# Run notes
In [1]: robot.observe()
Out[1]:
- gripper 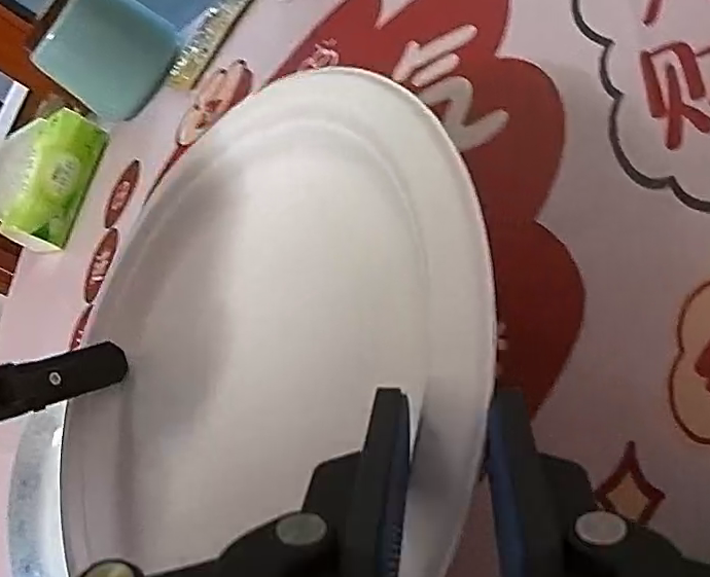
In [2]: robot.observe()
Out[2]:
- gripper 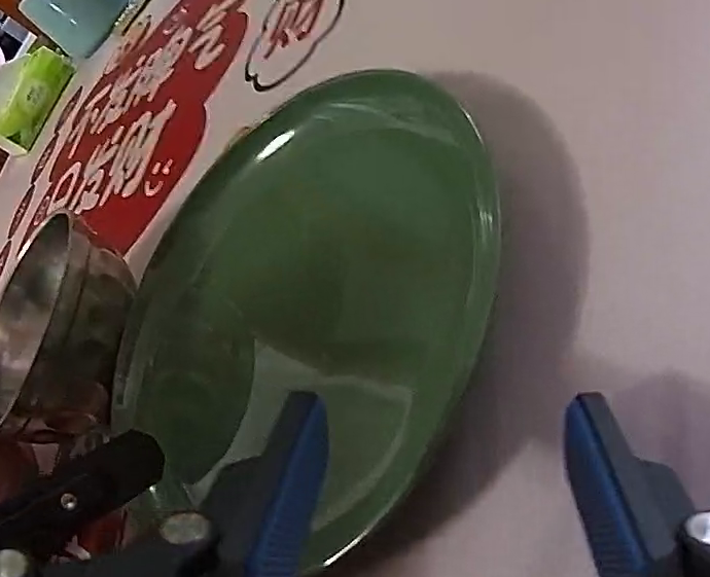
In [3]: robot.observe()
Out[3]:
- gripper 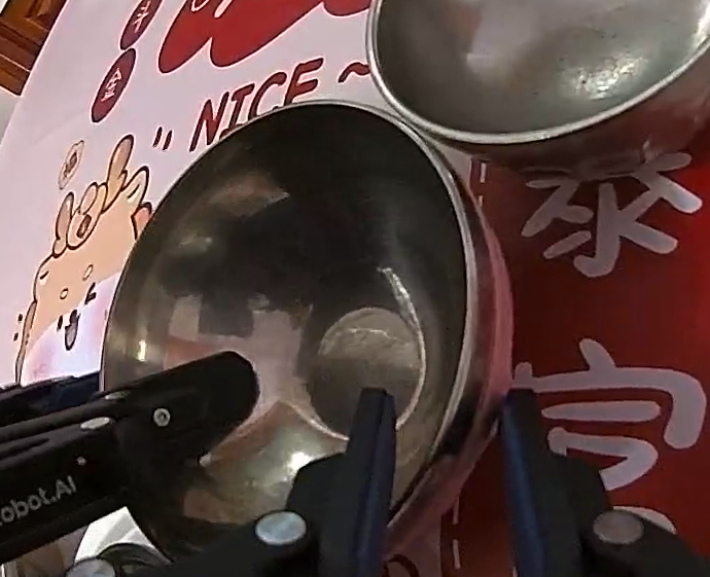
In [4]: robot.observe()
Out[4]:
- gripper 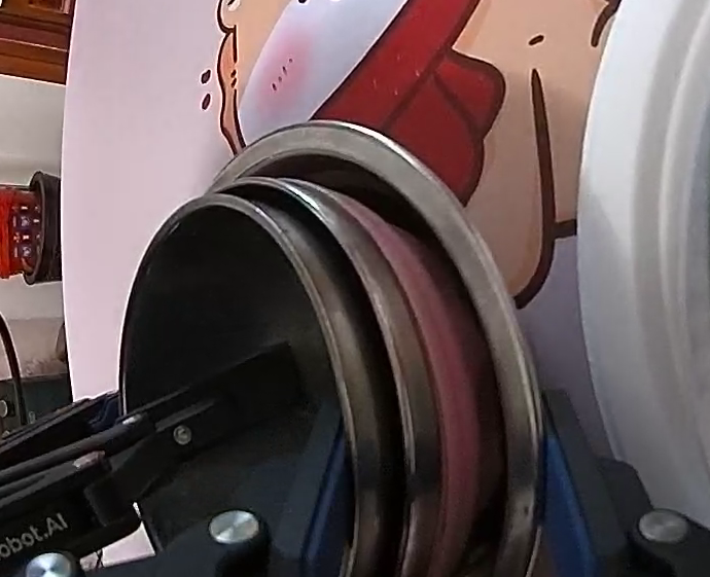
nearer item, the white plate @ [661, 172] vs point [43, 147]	the white plate @ [661, 172]
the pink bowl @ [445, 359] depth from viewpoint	11.2 centimetres
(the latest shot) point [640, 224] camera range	12.1 centimetres
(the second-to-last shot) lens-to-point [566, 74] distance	15.9 centimetres
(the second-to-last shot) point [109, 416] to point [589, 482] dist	11.0 centimetres
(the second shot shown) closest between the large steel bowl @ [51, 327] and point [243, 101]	the large steel bowl @ [51, 327]
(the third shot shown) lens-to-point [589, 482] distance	8.9 centimetres
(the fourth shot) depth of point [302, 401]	17.9 centimetres
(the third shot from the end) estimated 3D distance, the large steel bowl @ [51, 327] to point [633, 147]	21.2 centimetres
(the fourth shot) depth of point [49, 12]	118.5 centimetres
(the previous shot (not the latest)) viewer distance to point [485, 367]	11.5 centimetres
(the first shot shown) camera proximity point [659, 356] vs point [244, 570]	point [244, 570]
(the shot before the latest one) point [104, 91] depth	45.6 centimetres
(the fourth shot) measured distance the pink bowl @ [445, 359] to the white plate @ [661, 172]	6.0 centimetres
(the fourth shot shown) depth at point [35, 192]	130.3 centimetres
